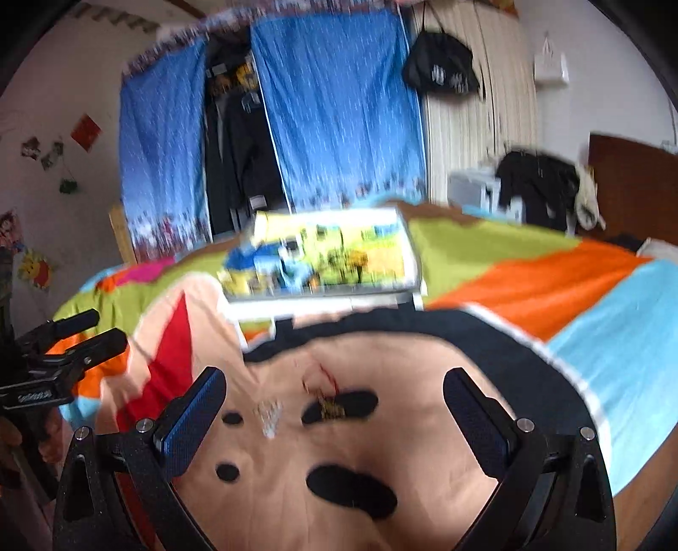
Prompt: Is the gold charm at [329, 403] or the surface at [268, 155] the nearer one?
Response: the gold charm at [329, 403]

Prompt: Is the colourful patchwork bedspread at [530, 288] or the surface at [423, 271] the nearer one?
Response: the colourful patchwork bedspread at [530, 288]

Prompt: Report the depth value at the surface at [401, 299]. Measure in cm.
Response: 43.0cm

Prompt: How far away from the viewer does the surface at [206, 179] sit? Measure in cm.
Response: 107.7cm

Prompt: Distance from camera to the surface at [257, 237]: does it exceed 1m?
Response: no

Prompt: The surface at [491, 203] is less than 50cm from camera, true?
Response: no

